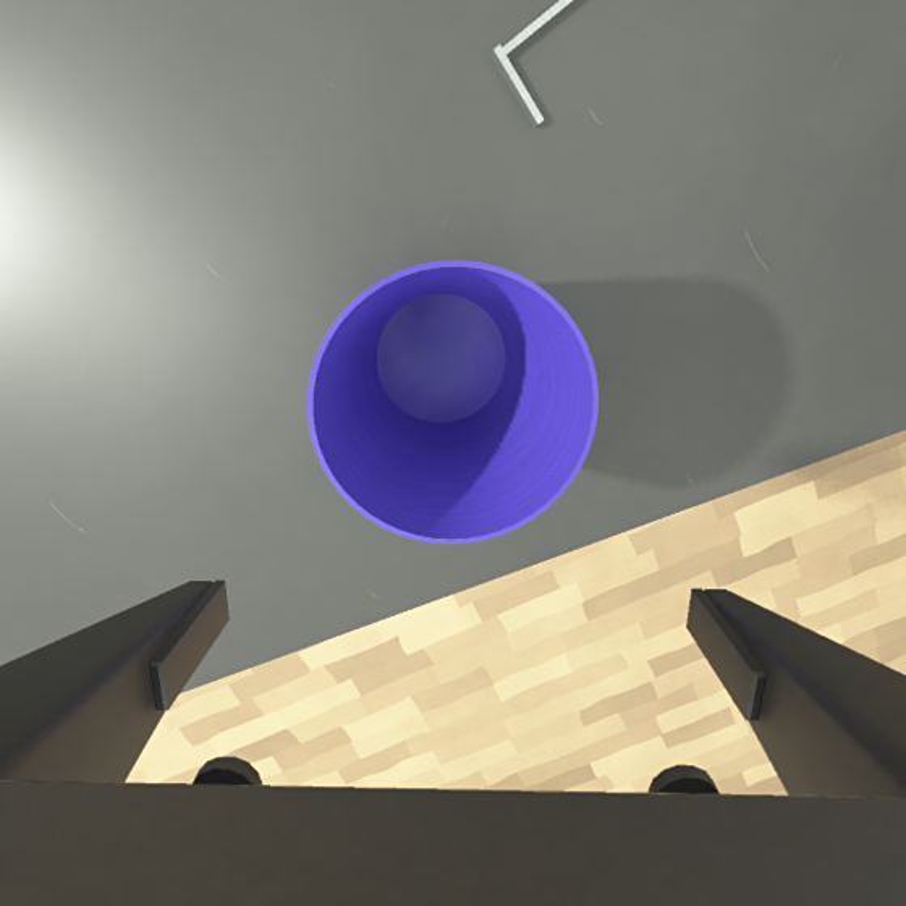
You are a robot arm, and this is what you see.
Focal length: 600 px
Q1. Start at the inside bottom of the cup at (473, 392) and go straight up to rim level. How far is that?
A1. 81 mm

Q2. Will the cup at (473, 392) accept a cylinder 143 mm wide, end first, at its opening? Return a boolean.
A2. false

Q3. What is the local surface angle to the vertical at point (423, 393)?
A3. 90 deg

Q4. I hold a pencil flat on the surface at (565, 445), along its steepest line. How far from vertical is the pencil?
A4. 7 deg

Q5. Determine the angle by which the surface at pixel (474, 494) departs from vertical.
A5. 8 deg

